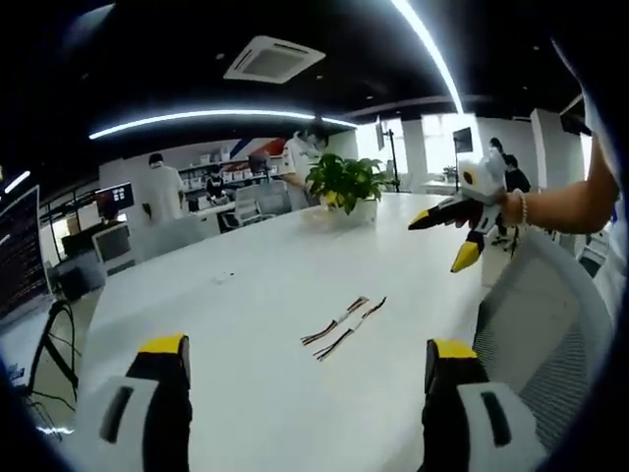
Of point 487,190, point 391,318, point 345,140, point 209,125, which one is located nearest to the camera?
point 487,190

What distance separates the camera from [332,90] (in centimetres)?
371.9

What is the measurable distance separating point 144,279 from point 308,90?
460.5 centimetres

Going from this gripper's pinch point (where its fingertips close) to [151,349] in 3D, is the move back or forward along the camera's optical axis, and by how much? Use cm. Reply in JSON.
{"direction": "back", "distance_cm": 5.6}

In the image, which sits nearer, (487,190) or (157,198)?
(487,190)

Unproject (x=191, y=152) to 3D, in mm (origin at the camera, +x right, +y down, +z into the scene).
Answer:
(-3458, -2585, 4765)

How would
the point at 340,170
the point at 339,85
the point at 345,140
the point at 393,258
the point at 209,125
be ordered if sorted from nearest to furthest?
the point at 393,258
the point at 340,170
the point at 339,85
the point at 209,125
the point at 345,140

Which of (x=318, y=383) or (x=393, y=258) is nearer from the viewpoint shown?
(x=318, y=383)

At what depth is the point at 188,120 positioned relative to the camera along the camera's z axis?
12.024ft

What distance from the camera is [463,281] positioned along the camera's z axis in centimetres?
37.2

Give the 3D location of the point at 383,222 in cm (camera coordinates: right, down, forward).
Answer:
(32.6, -9.7, 91.3)

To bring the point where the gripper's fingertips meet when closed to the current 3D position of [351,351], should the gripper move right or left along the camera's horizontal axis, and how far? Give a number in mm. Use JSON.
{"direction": "right", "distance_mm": 59}

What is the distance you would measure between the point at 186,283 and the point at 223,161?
5.82 meters

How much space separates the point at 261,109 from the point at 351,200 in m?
4.64

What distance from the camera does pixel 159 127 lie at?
3.35m

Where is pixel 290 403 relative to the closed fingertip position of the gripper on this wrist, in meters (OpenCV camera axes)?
(-0.024, 0.142, 0.071)

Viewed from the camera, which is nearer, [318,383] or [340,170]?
[318,383]

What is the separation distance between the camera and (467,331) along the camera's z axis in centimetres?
24.3

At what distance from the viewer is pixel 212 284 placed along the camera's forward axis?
20.97 inches

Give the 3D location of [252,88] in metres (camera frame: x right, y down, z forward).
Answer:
(-1.157, -2.970, 3.017)

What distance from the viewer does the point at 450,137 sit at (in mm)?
3938

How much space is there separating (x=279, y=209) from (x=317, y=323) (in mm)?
3030

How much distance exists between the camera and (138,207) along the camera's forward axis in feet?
7.17

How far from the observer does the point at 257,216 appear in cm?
323.6

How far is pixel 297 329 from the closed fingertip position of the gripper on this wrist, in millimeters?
231

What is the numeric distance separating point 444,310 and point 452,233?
481 mm

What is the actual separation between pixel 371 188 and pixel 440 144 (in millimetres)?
5135
